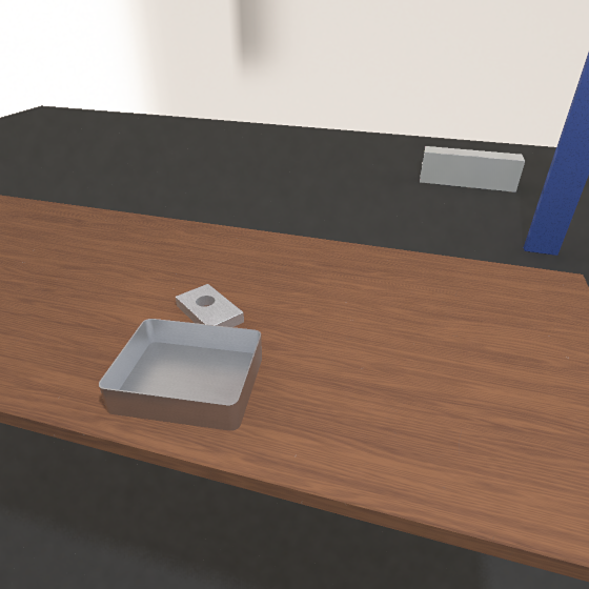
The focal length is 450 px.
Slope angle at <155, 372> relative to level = 0°
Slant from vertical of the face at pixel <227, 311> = 89°
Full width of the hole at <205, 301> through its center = 34 mm
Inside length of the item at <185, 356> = 188 mm
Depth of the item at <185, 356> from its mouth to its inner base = 47 mm
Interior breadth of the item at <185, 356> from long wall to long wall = 152 mm
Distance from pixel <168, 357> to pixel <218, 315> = 111 mm
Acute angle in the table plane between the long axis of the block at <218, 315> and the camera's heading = 40°
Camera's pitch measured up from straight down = 56°
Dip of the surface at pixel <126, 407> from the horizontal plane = 90°
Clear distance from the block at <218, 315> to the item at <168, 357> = 26 mm
